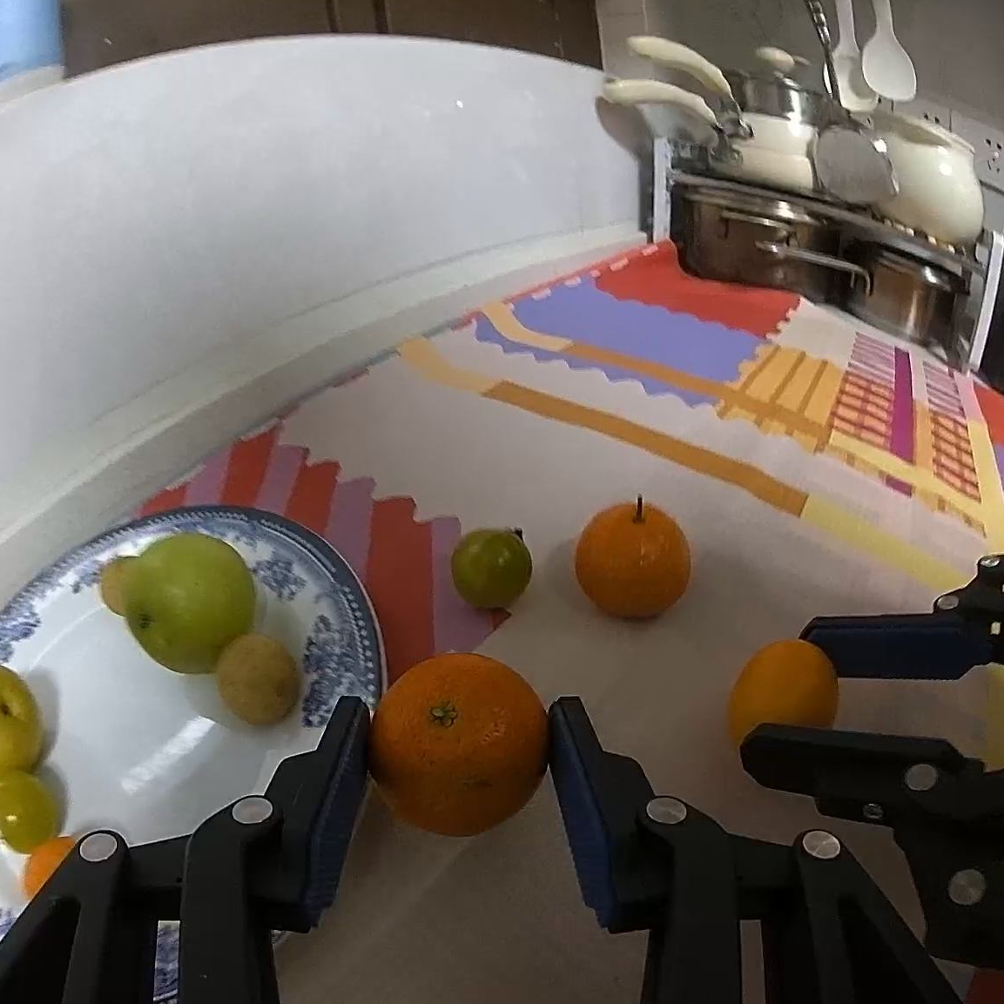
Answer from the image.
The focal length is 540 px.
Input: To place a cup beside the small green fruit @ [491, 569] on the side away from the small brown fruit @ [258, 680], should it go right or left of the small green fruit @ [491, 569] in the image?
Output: Right.
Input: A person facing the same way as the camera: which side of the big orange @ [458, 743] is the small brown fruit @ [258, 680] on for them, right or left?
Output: Left.
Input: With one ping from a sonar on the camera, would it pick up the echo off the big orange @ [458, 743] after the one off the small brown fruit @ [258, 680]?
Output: No.
